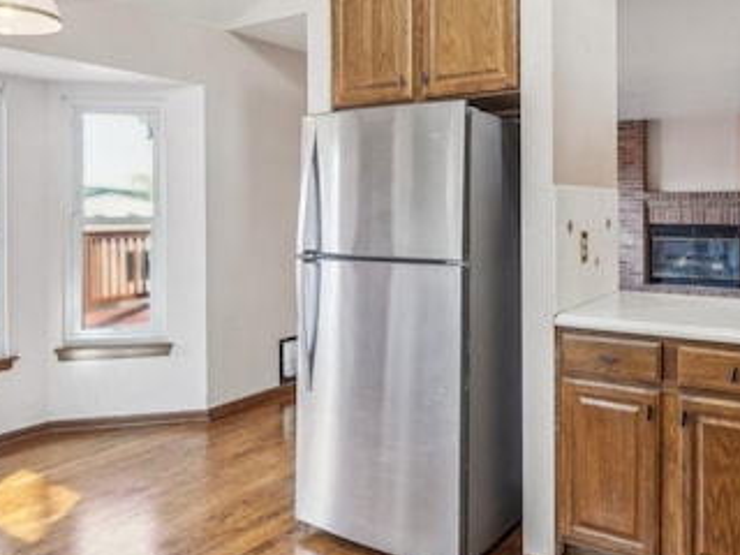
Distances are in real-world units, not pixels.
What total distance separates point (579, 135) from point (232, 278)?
8.44 ft

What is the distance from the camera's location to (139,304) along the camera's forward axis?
4.43 meters

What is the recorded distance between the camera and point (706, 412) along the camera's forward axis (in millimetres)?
2094

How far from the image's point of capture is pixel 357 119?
256cm

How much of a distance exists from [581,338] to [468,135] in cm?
81

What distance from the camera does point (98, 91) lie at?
13.5 feet

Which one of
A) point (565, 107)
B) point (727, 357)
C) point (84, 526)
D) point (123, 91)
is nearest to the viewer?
point (727, 357)

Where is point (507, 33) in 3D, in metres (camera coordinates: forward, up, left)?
(2.34, 0.89, -0.50)

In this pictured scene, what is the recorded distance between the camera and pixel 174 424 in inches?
171

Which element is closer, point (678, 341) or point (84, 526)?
point (678, 341)

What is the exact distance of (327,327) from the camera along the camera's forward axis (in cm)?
273

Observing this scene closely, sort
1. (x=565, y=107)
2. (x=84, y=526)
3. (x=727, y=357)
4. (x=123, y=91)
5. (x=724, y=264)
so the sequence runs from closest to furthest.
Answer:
(x=727, y=357), (x=565, y=107), (x=84, y=526), (x=123, y=91), (x=724, y=264)

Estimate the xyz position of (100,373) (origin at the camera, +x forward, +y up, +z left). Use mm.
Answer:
(4325, -544, 1589)

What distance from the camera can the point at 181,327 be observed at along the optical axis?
14.3ft

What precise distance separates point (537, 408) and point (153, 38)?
2.95 m

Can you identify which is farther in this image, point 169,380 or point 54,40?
point 169,380

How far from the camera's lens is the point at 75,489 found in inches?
135

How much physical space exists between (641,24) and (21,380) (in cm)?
414

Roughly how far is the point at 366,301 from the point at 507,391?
0.66 m

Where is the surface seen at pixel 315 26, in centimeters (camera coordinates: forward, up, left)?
(291, 111, 23)

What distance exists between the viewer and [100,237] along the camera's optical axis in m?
4.30

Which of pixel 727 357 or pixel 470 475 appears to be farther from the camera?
pixel 470 475

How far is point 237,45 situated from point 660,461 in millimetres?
3473
